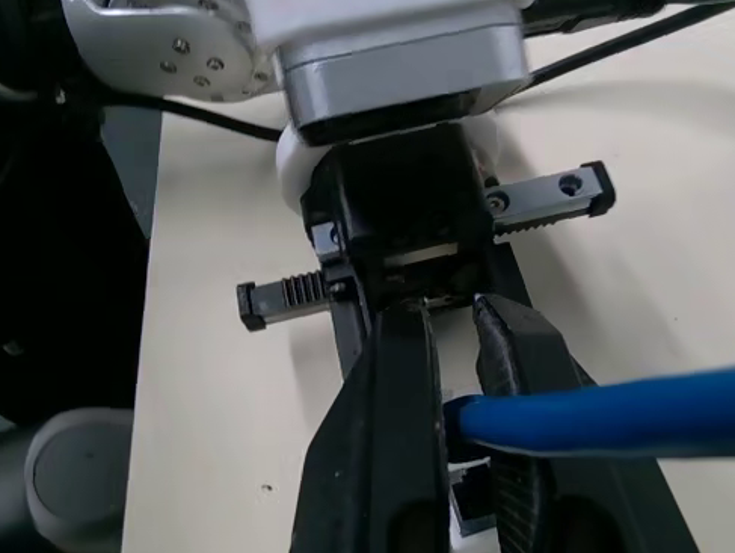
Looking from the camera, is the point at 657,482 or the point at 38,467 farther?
the point at 38,467

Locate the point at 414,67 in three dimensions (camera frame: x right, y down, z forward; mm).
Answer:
(8, -34, 96)

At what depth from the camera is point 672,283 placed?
0.625ft

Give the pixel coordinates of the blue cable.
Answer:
[702, 407]

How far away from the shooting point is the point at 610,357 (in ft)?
0.596

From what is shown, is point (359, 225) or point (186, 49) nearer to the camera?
point (359, 225)

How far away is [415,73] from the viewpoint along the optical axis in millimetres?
96

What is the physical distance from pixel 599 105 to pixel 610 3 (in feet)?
0.421

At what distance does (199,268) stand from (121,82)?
0.237 ft

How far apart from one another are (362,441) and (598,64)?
0.230m

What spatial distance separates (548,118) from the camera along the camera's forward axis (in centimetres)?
23.6

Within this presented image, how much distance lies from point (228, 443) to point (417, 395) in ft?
0.437

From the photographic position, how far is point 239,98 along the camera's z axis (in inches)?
8.11

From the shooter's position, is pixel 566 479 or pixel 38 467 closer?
pixel 566 479

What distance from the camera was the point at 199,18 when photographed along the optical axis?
0.171 meters

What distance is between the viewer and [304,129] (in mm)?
103

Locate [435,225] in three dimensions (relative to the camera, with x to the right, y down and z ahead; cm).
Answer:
(1.6, -1.2, 13.8)

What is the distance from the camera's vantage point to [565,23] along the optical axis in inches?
4.70
